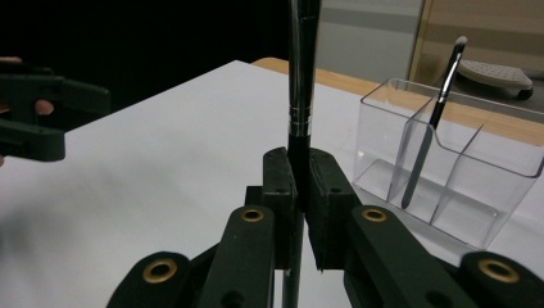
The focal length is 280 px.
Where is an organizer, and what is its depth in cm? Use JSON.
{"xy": [484, 163], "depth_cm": 19.1}
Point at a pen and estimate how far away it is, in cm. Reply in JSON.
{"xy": [461, 41], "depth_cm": 22.2}
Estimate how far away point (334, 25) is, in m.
1.499
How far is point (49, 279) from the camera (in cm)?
24.6
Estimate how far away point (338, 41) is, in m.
1.537
